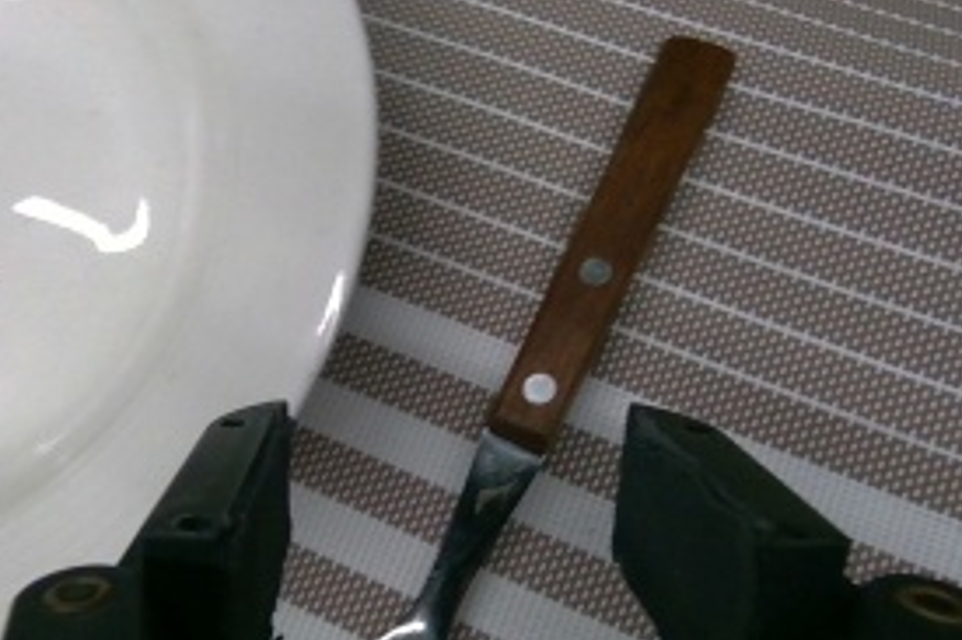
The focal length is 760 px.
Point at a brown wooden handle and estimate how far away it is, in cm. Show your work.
Pixel: (683, 89)
Edges: (579, 226), (642, 256)
Span in the image = sqrt((642 - 579)^2 + (256 - 226)^2) = 70 px
Physical span: about 1.4 cm
Depth = focal length * physical span / span in the image = 760 * 1.4 / 70 = 15.2 cm
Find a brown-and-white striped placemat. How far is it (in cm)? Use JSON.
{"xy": [858, 306], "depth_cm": 15.7}
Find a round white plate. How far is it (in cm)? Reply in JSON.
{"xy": [8, 190], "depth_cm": 17.5}
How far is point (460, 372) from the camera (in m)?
0.16
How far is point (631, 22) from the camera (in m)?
0.18
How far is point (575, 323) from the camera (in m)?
0.15
